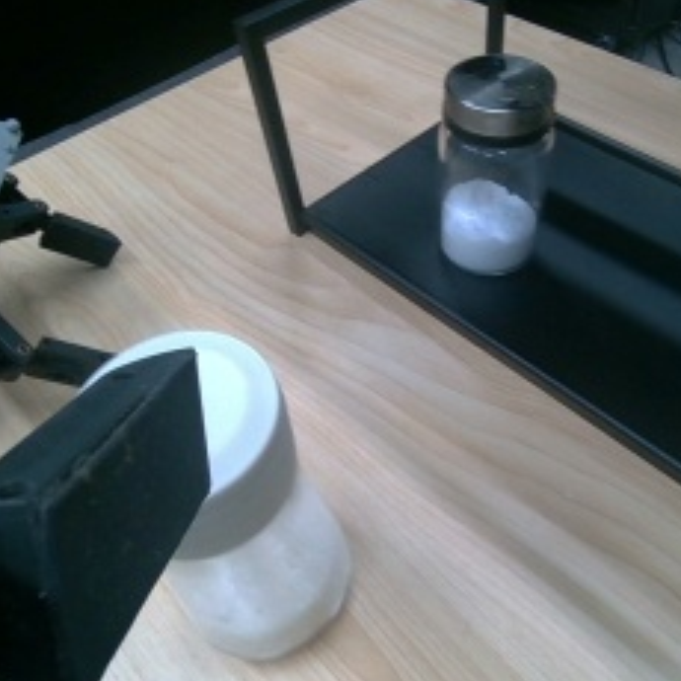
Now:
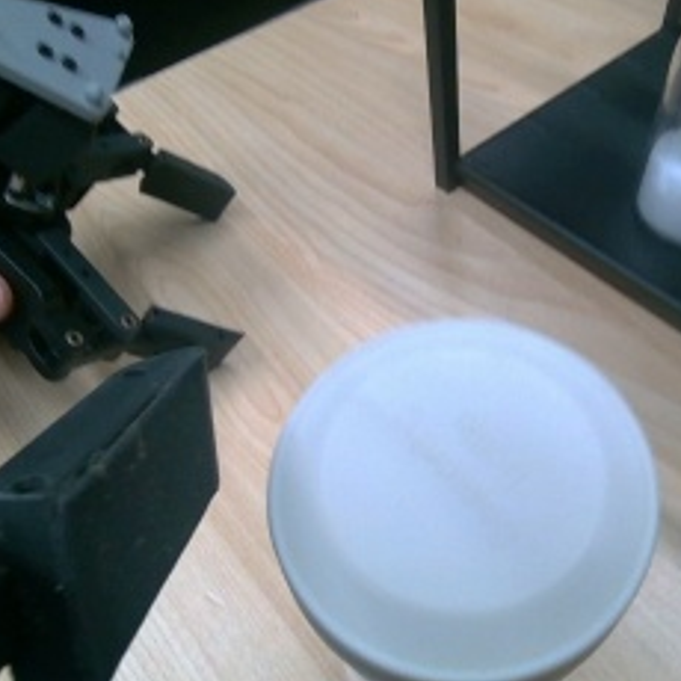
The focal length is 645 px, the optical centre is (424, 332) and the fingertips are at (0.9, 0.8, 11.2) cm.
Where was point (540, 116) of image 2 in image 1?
[374, 172]
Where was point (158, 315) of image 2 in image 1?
[49, 344]
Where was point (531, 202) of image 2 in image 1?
[356, 243]
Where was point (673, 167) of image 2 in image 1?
[459, 212]
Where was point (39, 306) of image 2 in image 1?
out of view
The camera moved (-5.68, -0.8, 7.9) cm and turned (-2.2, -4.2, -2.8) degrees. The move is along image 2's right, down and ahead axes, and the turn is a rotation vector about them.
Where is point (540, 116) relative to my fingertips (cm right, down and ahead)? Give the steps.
Match in image 1: (374, 172)
Lens distortion: small
Corrected for the turn = (374, 172) rotated by (2.2, 4.2, 2.8) degrees = (430, 145)
Shift in x = 430 - 540 = -110 px
Pixels from centre = 430 - 424 = 6 px
Depth = (focal length * move right - pixels from centre * move ahead) / shift = (645 * (-5.68) - 6 * 7.9) / (-110) = (-3663.6 - 47.4) / (-110) = -3711 / (-110) = 33.7 cm
Right of the camera = (x - centre x) * depth / focal length = (540 - 424) * 33.7 / 645 = 6.1 cm
Down from the camera = (y - centre y) * depth / focal length = (116 - 332) * 33.7 / 645 = -11.3 cm
Offset = (right, down, depth) - fingertips = (6.1, -11.3, 33.7) - (0.9, 0.8, 11.2) = (5.2, -12.1, 22.5) cm
Between the fingers? no
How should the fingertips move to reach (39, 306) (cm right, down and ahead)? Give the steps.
Match in image 1: out of view, so can't triangulate
Depth by eye: about 19.9 cm
Right of the camera = (x - centre x) * depth / focal length = (39 - 424) * 19.9 / 645 = -11.9 cm
Down from the camera = (y - centre y) * depth / focal length = (306 - 332) * 19.9 / 645 = -0.8 cm
Offset = (right, down, depth) - fingertips = (-11.9, -0.8, 19.9) - (0.9, 0.8, 11.2) = (-12.8, -1.6, 8.7) cm
Between the fingers? no
